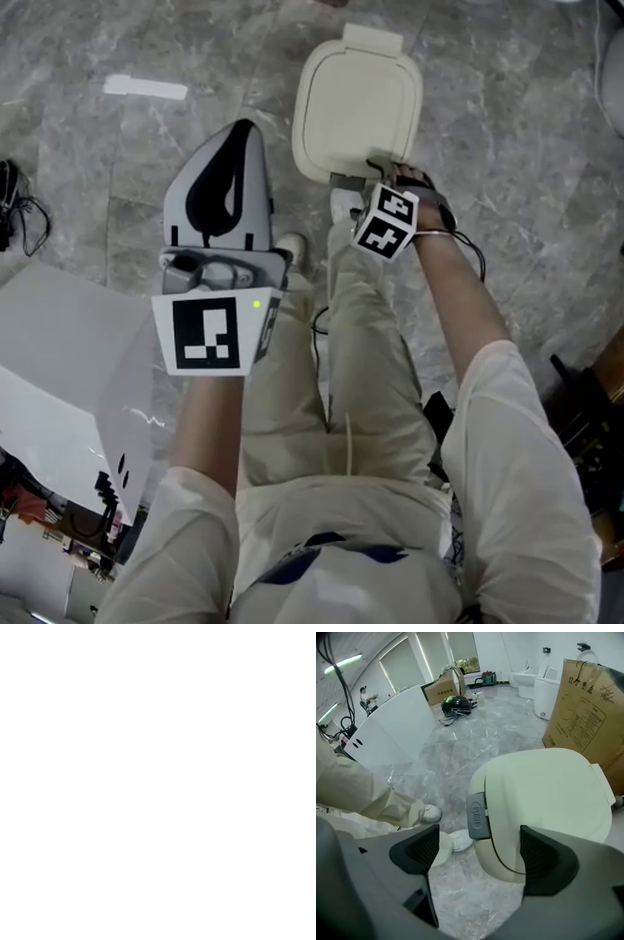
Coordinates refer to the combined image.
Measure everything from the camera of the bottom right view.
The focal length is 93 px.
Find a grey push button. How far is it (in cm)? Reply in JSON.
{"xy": [476, 816], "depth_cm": 12.1}
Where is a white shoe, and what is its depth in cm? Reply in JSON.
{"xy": [430, 813], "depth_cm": 48.6}
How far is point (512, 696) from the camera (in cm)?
134.7
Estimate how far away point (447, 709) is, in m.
1.037
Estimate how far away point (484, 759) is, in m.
0.686
